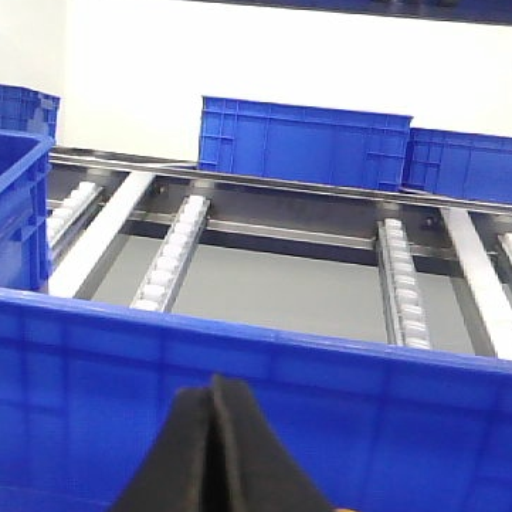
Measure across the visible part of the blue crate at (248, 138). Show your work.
Real size ≈ 43.0 cm
Edge pixels: (200, 134), (405, 153)
Size in pixels = √((405 - 200)² + (153 - 134)²) = 206 px
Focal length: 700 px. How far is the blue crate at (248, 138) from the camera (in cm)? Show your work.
Depth = focal length × real size / size in pixels = 700 × 43.0 / 206 = 146.1 cm
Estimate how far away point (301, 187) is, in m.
1.110
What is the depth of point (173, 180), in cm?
112.2
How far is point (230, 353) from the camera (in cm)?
43.2
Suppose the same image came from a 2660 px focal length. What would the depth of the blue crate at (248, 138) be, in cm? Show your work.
Depth = focal length × real size / size in pixels = 2660 × 43.0 / 206 = 555.2 cm
